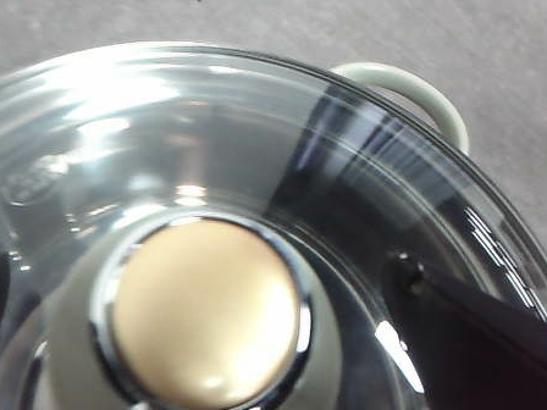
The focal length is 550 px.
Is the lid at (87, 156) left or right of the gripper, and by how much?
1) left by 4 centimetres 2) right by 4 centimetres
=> 1
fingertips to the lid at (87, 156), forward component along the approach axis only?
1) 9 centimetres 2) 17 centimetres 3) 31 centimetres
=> 1
